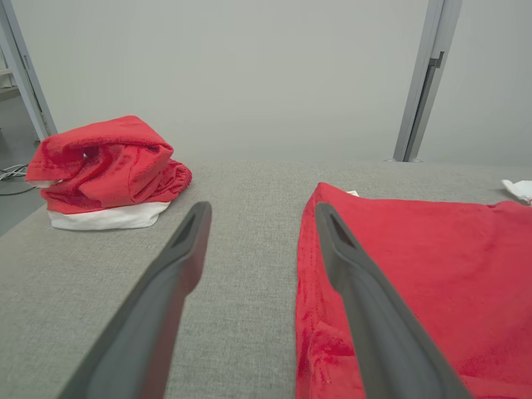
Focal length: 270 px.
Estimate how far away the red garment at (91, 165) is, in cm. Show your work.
Physical span ≈ 14.5 cm
Edge pixels: (26, 174), (170, 156)
Apparent span = √((170 − 26)² + (174 − 156)²) = 145 px
Distance = focal length × physical span ÷ apparent span = 270 × 14.5 ÷ 145 = 27.0 cm
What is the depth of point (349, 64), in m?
0.61
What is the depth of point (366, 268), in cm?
7.6
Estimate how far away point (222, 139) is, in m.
0.76
